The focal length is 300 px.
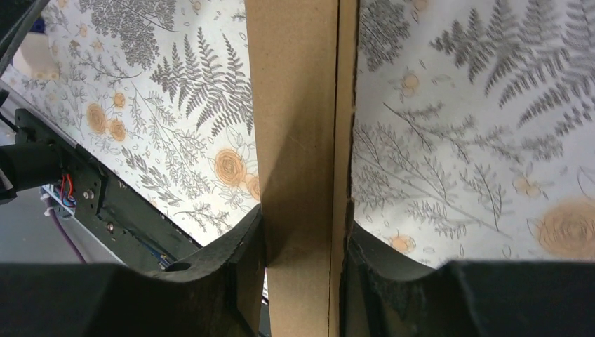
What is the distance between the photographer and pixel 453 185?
0.232 m

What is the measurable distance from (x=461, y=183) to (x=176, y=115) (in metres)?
0.288

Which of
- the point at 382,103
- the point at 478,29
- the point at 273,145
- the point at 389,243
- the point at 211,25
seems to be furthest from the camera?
the point at 211,25

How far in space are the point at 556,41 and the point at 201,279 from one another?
0.797 ft

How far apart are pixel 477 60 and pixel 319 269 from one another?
7.20 inches

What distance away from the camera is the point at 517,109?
0.668 feet

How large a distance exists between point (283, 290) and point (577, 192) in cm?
20.8

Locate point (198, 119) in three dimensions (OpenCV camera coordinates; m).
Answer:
(-0.108, -0.056, 0.322)

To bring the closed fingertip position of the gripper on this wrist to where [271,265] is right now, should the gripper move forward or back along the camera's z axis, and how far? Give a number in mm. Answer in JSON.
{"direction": "back", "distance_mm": 19}

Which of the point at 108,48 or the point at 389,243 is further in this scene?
the point at 108,48

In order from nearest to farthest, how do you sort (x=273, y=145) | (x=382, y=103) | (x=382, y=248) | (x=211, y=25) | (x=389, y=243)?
(x=382, y=248) < (x=273, y=145) < (x=382, y=103) < (x=389, y=243) < (x=211, y=25)

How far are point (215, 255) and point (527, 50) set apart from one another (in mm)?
227

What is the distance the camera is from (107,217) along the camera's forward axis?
0.430 m

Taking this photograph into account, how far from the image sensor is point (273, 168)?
0.369 ft

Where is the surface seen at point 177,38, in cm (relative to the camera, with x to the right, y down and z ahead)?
(-12.6, -13.6, 30.8)

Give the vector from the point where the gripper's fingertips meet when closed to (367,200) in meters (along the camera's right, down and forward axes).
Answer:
(0.059, 0.007, 0.115)

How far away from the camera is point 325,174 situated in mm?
106

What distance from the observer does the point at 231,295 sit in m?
0.074

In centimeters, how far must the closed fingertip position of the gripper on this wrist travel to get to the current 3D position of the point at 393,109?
13.3

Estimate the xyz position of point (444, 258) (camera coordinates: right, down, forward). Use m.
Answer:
(0.119, 0.071, 0.249)

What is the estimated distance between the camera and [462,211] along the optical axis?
234 mm

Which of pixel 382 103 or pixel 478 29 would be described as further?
pixel 382 103

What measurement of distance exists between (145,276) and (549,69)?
0.248 meters

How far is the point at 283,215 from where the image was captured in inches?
4.67

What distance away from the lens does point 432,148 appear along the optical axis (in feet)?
0.762

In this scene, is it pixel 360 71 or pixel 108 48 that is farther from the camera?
pixel 108 48

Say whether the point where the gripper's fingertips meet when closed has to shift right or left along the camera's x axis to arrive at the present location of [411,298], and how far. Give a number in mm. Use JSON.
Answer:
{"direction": "right", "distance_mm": 18}
